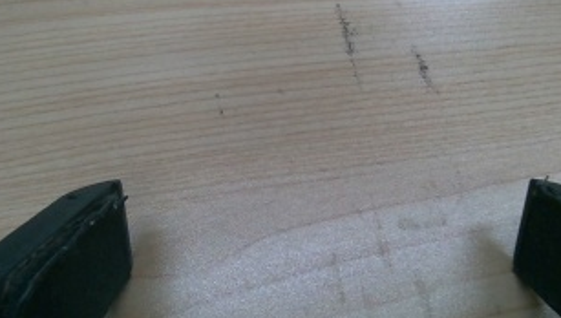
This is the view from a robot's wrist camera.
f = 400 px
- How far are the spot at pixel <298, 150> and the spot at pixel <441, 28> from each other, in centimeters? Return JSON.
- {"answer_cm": 6.7}
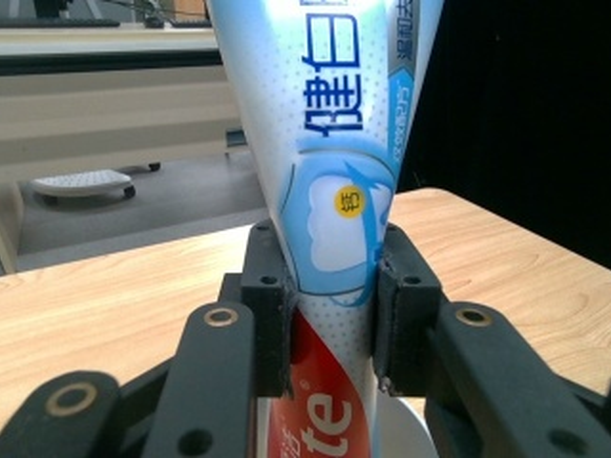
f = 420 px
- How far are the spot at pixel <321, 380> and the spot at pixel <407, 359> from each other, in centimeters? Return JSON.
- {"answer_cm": 1.8}
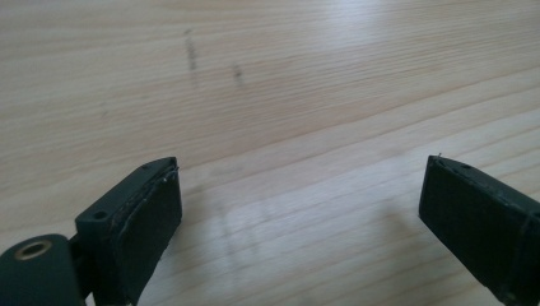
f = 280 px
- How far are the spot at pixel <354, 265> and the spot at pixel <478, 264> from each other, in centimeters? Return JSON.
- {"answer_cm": 3.8}
